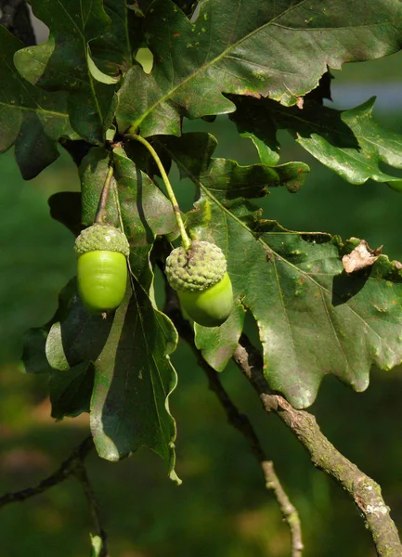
the acorn cap at (195, 266) width (real): 18 mm
the smaller green acorn at (101, 267) len: 25 mm
distance from camera to the green oak leaf at (116, 373): 368 mm
width of the green oak leaf at (116, 373) in scene: 42 mm
width of the smaller green acorn at (101, 267) in scene: 14 mm
